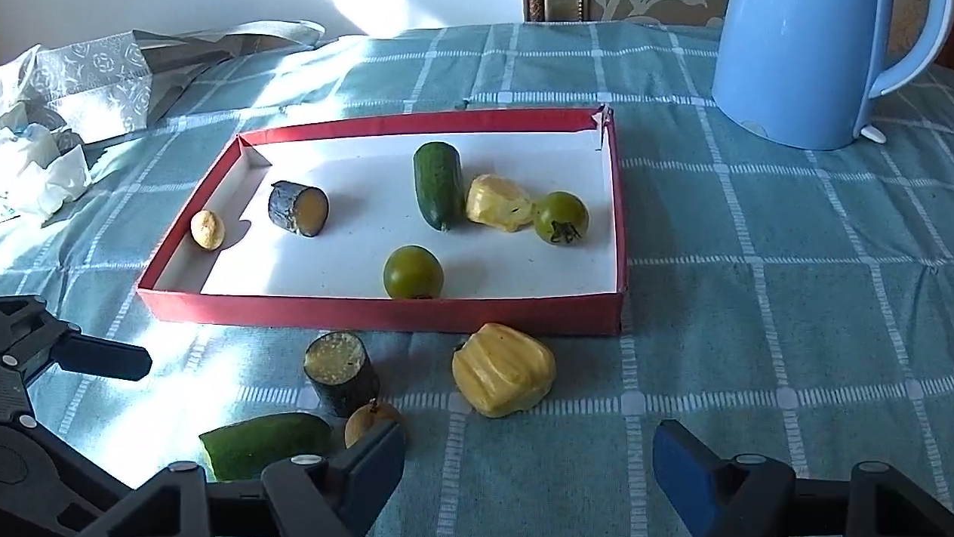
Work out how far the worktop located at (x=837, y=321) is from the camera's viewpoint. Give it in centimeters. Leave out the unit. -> 32
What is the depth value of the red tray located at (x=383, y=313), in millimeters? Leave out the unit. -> 305
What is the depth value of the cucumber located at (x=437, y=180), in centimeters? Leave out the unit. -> 37
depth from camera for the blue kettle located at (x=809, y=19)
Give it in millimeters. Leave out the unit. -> 369
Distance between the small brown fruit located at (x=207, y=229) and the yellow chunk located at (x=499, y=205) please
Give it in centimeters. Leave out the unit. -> 21
